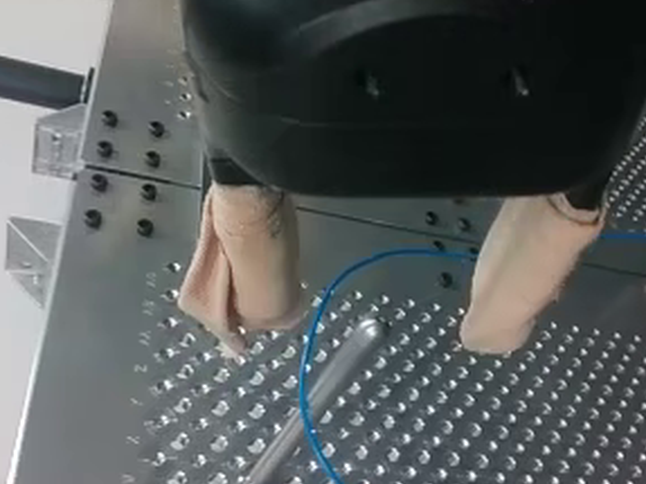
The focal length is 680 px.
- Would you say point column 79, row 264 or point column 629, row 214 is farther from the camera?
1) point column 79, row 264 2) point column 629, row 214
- 2
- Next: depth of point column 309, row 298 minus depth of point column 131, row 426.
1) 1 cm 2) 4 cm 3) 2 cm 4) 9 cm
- 4
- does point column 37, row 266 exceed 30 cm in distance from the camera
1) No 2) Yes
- 2
